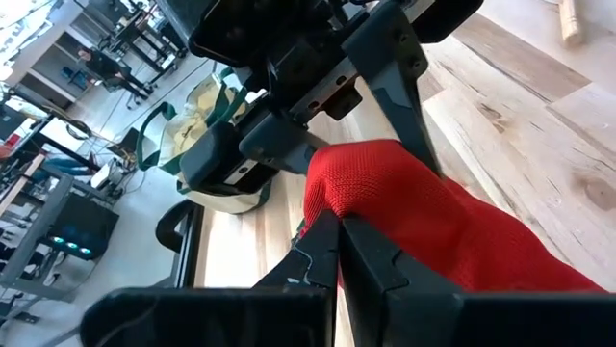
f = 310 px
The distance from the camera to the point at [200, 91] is 0.51 meters.
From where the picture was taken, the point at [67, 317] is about 2.65 meters away.
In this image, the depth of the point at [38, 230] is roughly 2.77 meters.
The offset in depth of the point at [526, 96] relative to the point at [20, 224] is -2.71 meters.
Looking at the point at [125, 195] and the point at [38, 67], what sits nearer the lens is the point at [125, 195].
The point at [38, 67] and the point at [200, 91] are 6.04 meters apart.
